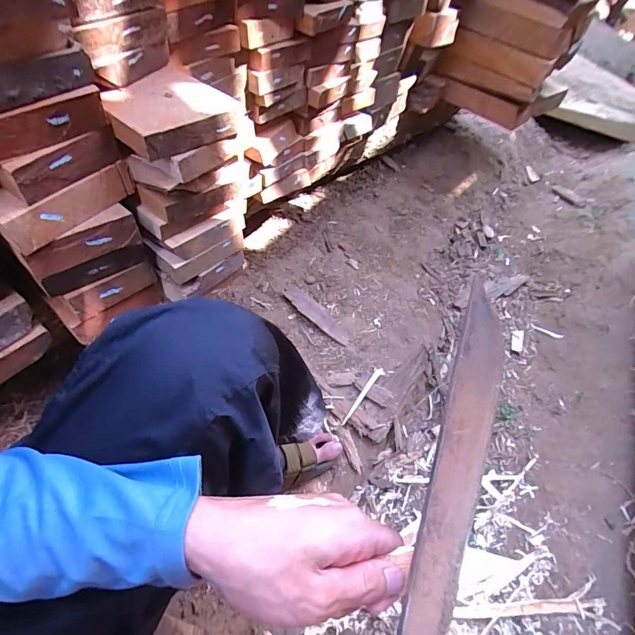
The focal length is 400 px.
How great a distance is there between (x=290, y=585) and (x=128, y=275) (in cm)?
46.0

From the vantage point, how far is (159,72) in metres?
0.48

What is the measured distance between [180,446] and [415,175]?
4.074 ft

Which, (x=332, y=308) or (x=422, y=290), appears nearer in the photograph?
(x=332, y=308)

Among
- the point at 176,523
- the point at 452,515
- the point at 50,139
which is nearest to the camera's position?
the point at 176,523

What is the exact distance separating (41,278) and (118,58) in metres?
0.26

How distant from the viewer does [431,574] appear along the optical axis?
0.24 metres

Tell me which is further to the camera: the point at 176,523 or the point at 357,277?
the point at 357,277

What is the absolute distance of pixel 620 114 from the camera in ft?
4.96

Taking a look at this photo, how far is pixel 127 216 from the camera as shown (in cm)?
47.9

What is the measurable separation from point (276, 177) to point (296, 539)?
68.4cm

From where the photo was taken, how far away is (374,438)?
2.492 feet

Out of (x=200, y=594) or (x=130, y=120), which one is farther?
(x=200, y=594)

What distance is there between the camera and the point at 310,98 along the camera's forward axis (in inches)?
29.17

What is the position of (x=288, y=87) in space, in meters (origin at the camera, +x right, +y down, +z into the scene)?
(-0.050, -0.389, 0.681)

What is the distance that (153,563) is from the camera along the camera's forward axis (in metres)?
0.22

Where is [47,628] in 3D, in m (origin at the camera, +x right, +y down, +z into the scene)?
(-0.188, 0.216, 0.279)

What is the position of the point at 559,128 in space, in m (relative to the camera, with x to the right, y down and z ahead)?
(0.995, -0.779, 1.655)

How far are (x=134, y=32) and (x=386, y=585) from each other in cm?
57.6

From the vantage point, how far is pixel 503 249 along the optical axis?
1.25 m

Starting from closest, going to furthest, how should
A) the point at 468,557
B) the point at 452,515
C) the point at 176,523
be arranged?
the point at 176,523 < the point at 452,515 < the point at 468,557

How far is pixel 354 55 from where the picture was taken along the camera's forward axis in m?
0.77

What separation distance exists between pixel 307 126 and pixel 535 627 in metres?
0.94
